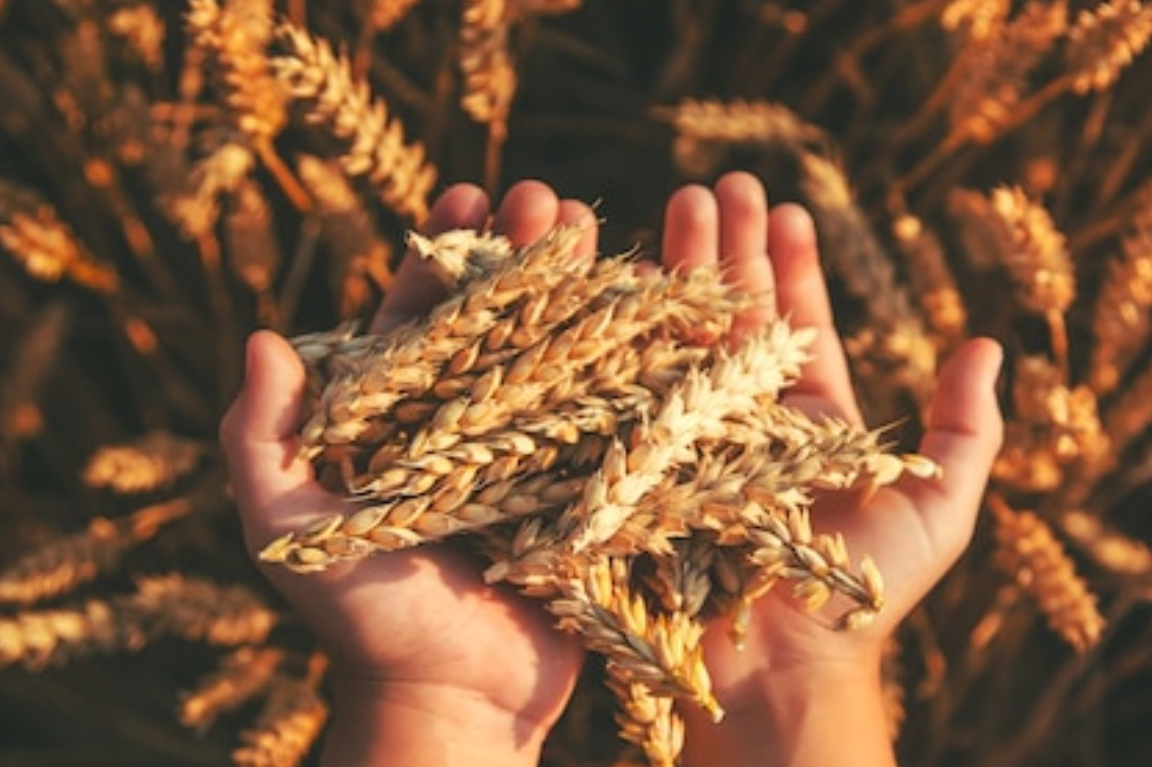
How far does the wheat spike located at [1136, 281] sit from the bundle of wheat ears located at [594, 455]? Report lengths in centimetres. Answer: About 17.7 cm
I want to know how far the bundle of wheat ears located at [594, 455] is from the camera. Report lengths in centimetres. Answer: About 50.6 cm
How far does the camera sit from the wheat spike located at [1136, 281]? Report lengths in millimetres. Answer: About 542 mm
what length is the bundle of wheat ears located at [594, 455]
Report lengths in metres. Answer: About 0.170 m
